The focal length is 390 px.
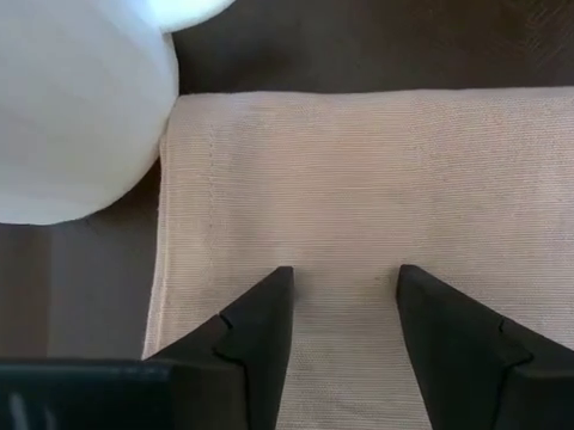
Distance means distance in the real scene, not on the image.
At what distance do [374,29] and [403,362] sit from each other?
95mm

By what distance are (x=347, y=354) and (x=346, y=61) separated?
83 mm

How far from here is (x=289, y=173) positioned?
112mm

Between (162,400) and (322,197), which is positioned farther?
(322,197)

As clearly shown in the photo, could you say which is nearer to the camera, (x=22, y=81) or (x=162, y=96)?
(x=22, y=81)

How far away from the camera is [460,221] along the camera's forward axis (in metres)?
0.102

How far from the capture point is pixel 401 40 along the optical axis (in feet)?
0.362

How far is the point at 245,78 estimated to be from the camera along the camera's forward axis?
0.389 feet

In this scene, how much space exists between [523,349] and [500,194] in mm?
53

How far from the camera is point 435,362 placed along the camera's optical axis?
0.258ft

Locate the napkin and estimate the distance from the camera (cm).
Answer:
[392,167], 10.7 cm

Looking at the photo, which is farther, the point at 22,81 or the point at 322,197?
the point at 322,197

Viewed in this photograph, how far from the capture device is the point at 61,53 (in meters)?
0.076

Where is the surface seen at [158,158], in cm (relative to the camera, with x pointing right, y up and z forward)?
(-4.0, 1.8, 12.2)

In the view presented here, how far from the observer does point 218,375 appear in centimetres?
4.9

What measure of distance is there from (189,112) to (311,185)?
0.141ft

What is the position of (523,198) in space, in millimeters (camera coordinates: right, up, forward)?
(62, 4, 99)

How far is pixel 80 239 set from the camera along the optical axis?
4.89 inches
